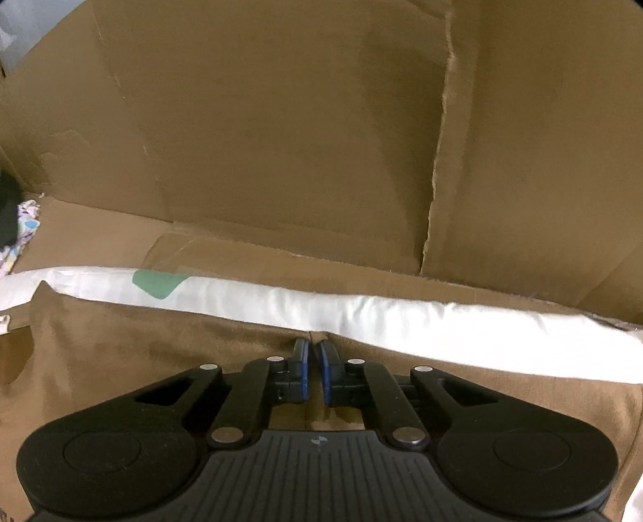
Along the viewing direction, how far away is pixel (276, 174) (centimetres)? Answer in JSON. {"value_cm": 18}
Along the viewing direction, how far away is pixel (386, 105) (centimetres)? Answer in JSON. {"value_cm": 12}
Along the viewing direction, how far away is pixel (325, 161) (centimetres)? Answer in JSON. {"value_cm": 16}
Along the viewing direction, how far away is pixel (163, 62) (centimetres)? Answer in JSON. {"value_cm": 14}
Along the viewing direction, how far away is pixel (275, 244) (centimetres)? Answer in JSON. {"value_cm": 23}
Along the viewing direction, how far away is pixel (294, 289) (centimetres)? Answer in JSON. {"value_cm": 19}
